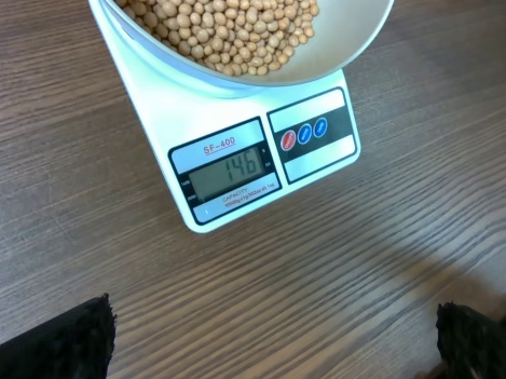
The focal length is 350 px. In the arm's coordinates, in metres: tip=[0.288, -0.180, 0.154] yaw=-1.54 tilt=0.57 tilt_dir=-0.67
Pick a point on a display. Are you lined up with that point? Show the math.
Display: pixel (220, 177)
Spot straight below the gripper: (192, 235)
Error right in the picture ≈ 0.015 m
Error up in the picture ≈ 0.042 m
Picture right, in the arm's axes = (cos(yaw), sin(yaw)) = (cos(-1.54), sin(-1.54)) = (0.031, -1.000)
Picture up, in the arm's axes = (-sin(yaw), cos(yaw)) = (1.000, 0.031)
Move = error right × picture right + error up × picture up = 0.015 × (0.031, -1.000) + 0.042 × (1.000, 0.031) = (0.042, -0.014) m
Goal = tip + move = (0.288, -0.180) + (0.042, -0.014) = (0.330, -0.194) m
Distance to move = √(0.042² + (-0.014)²) = 0.044 m
Lined up (within 0.02 m)? 0.044 ≥ 0.02, so no
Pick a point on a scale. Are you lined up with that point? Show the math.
Scale: pixel (248, 141)
Spot straight below the gripper: (192, 235)
Error right in the picture ≈ 0.034 m
Error up in the picture ≈ 0.067 m
Picture right, in the arm's axes = (cos(yaw), sin(yaw)) = (cos(-1.54), sin(-1.54)) = (0.031, -1.000)
Picture up, in the arm's axes = (-sin(yaw), cos(yaw)) = (1.000, 0.031)
Move = error right × picture right + error up × picture up = 0.034 × (0.031, -1.000) + 0.067 × (1.000, 0.031) = (0.068, -0.032) m
Goal = tip + move = (0.288, -0.180) + (0.068, -0.032) = (0.356, -0.212) m
Distance to move = √(0.068² + (-0.032)²) = 0.075 m
Lined up (within 0.02 m)? 0.075 ≥ 0.02, so no
